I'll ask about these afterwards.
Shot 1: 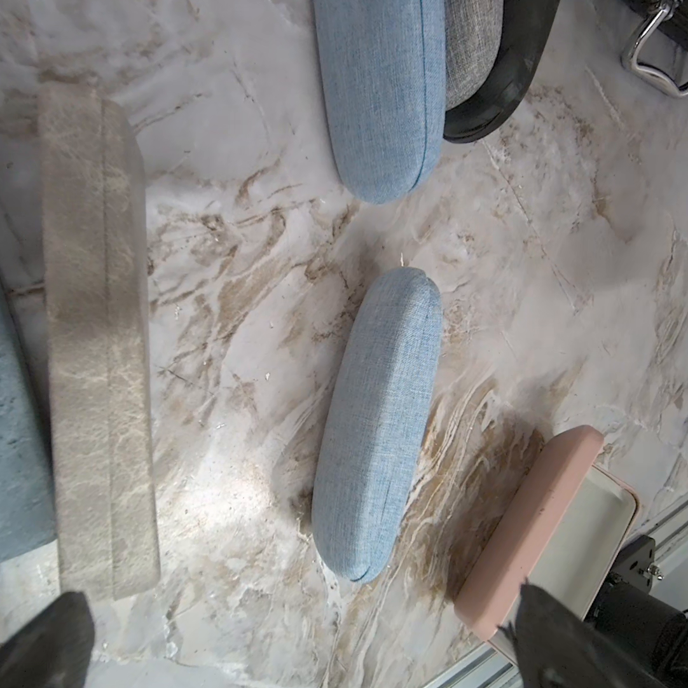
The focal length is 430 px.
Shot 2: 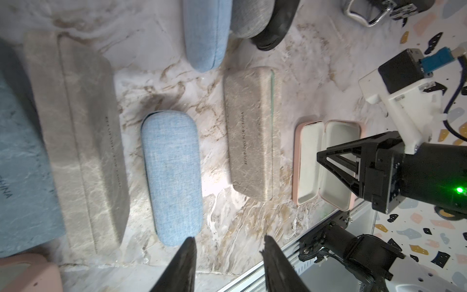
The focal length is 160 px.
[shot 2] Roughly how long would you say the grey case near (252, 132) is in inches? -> 6.2
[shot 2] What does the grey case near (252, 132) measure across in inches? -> 2.9
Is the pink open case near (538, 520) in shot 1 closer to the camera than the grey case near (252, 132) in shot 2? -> nope
